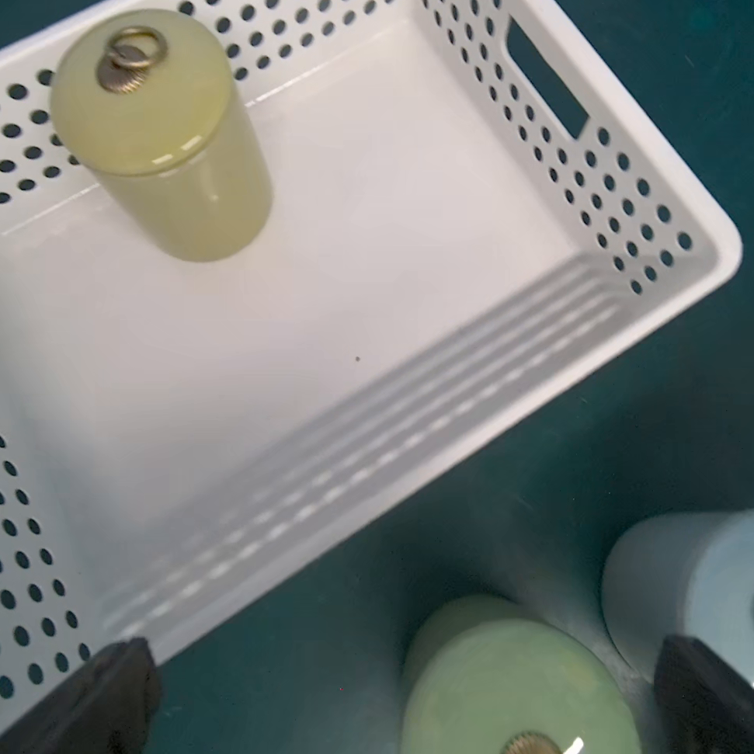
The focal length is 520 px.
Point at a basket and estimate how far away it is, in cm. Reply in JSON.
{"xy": [125, 424], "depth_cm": 27.2}
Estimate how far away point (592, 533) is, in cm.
26.3
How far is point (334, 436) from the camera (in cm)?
27.2
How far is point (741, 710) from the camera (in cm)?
7.1
